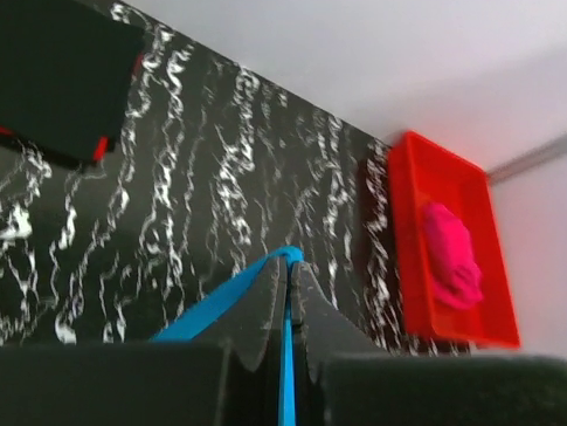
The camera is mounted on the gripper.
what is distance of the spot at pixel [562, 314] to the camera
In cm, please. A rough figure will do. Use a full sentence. The estimated depth of the spot at pixel [562, 314] from the camera is 89 cm.
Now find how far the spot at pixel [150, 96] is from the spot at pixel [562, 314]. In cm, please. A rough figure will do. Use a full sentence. From the spot at pixel [562, 314] to the spot at pixel [150, 96] it is 88 cm.
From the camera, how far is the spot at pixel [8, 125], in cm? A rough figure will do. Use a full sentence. In this image, the depth of the spot at pixel [8, 125] is roughly 54 cm.
